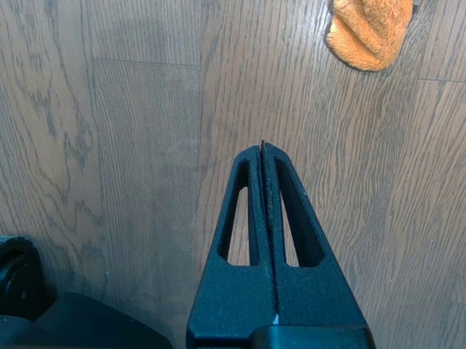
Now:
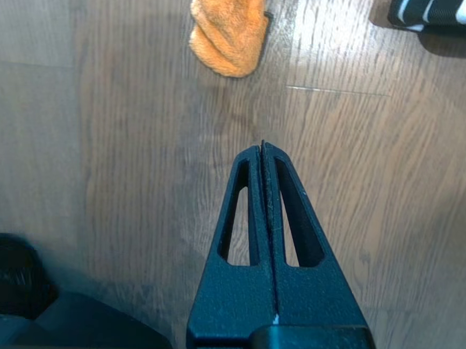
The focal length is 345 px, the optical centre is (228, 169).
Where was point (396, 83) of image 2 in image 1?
out of view
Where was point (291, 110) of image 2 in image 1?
[422, 103]
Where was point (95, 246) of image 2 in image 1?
[204, 247]
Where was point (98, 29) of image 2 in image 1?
[230, 25]
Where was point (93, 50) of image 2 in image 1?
[222, 47]
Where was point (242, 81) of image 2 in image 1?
[374, 75]
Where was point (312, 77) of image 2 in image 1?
[446, 69]
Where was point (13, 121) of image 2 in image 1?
[131, 121]
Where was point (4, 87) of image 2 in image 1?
[125, 87]
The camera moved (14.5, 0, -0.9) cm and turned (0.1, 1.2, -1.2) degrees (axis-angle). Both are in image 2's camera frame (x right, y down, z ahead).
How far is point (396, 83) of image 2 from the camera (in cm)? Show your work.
In image 1: out of view, so can't triangulate
Depth by eye: about 39.4 cm
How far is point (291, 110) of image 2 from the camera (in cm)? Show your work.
In image 1: (422, 103)
Lens distortion: small
With the camera's turn undone = (422, 103) rotated by (-0.1, -1.2, 1.2) degrees = (414, 108)
Shift in x = 414 - 291 = 123 px
Pixels from centre = 414 - 228 = 186 px
Depth = (focal length * move right - pixels from centre * move ahead) / shift = (345 * 14.5 - 186 * (-0.9)) / 123 = (5002.5 - (-167.4)) / 123 = 5169.9 / 123 = 42.0 cm
